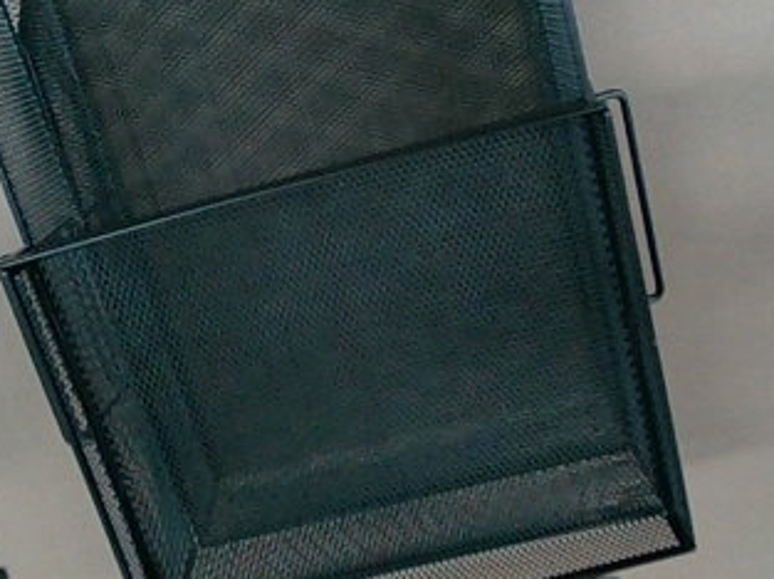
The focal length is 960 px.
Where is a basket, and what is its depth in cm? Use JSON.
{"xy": [327, 295], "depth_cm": 53.8}
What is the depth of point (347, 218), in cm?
52.7
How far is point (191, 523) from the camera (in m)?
0.513
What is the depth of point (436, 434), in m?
0.558
